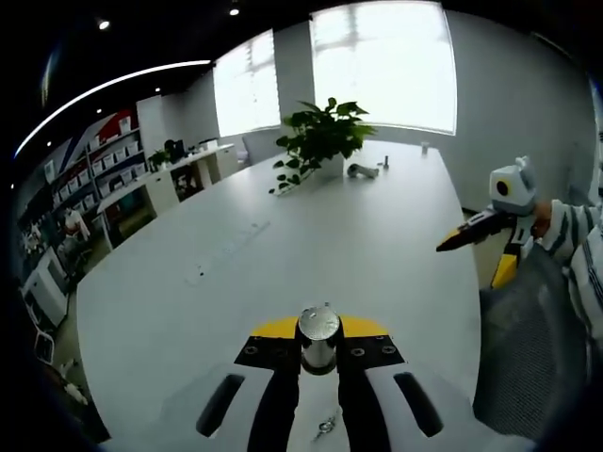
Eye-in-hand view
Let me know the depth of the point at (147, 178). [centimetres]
186.2 cm
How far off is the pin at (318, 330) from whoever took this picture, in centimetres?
8.8 cm
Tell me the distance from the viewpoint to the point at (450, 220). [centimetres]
51.6 cm
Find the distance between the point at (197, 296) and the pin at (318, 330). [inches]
15.0 in
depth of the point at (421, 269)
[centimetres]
37.4 cm
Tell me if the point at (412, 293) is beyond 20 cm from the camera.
yes
